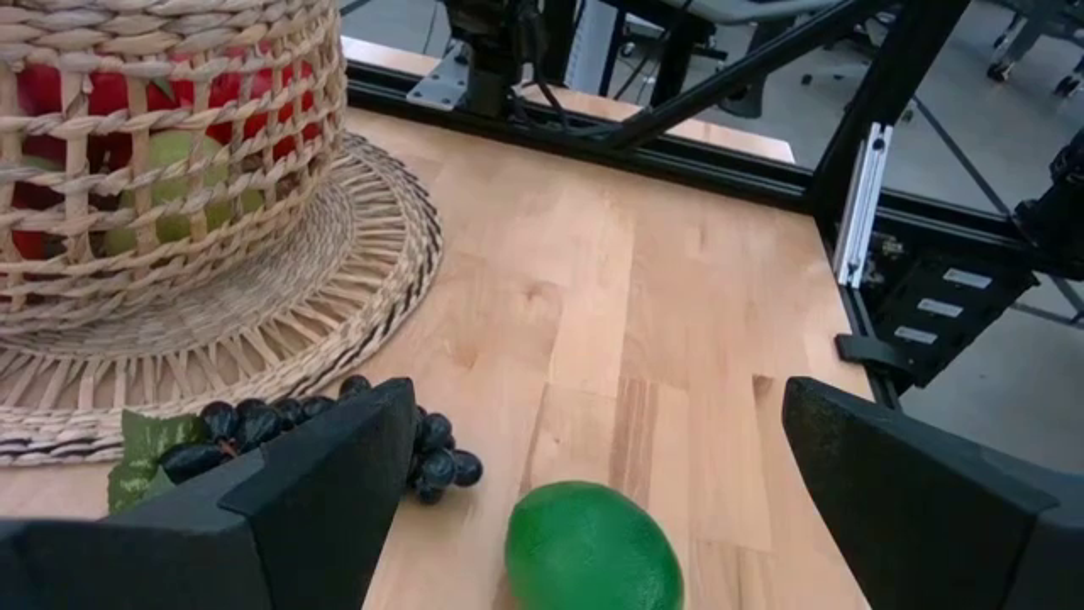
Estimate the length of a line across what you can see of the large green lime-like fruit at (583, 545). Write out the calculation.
Real span ≈ 6.9 cm
Edges: (505, 545), (669, 545)
Span in pixels = 669 − 505 = 164 px
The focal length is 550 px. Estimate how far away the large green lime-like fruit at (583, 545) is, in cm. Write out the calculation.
Distance from the camera = focal length × real span ÷ span in pixels = 550 × 6.9 ÷ 164 = 23.1 cm
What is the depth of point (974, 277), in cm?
55.8
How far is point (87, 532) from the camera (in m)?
0.041
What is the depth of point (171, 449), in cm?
23.7
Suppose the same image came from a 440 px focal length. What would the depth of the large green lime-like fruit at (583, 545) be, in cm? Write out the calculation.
Distance from the camera = focal length × real span ÷ span in pixels = 440 × 6.9 ÷ 164 = 18.5 cm
